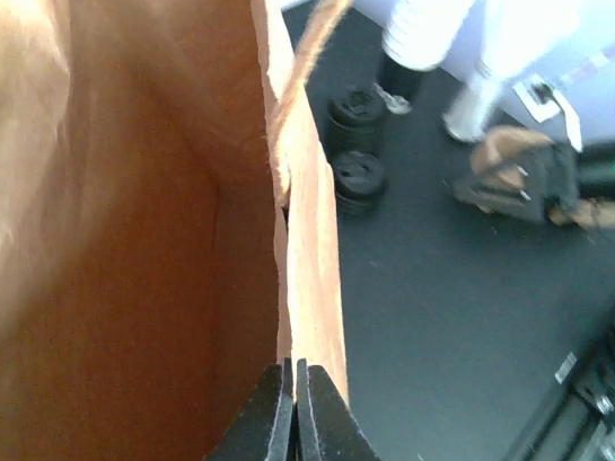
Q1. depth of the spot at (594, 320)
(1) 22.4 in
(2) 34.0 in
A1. 1

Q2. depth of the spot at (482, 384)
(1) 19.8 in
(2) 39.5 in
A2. 1

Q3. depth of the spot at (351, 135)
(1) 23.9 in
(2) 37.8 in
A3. 1

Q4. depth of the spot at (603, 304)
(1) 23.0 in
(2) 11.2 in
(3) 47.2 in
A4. 1

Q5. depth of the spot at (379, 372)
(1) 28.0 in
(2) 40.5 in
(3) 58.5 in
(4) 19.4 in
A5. 4

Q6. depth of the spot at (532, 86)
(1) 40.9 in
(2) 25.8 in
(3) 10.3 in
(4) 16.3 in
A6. 4

